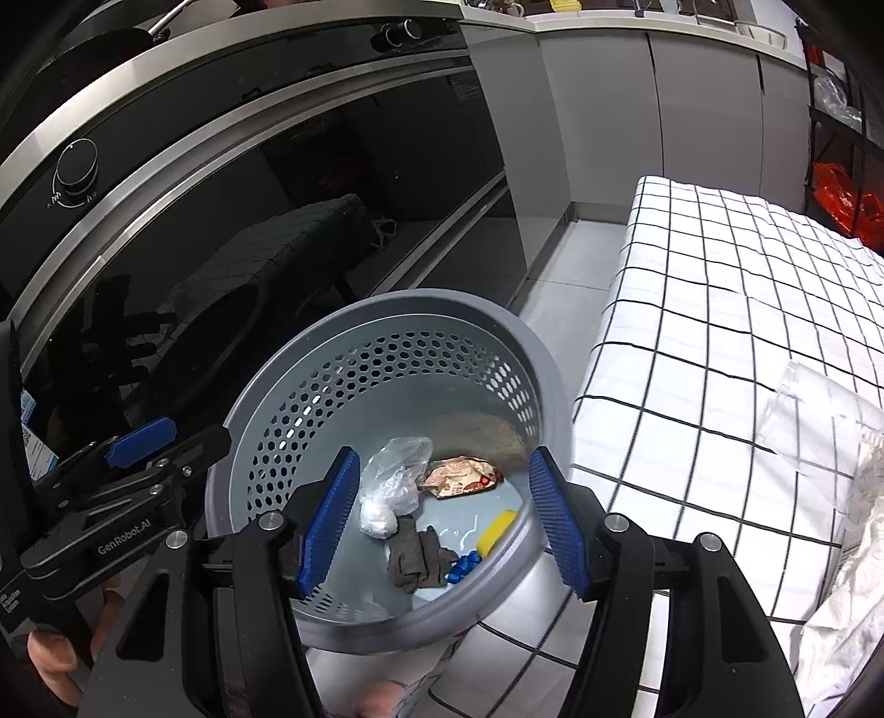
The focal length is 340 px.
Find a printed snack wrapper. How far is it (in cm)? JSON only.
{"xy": [462, 475], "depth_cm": 41.9}
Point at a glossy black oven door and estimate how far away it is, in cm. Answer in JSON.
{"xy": [232, 221], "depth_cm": 25.8}
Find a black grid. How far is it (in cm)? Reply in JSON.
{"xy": [719, 309], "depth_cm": 19.7}
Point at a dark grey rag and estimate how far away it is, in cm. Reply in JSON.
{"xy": [417, 558], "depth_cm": 34.9}
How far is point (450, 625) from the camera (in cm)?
12.0
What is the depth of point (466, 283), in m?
0.626
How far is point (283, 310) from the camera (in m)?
0.341
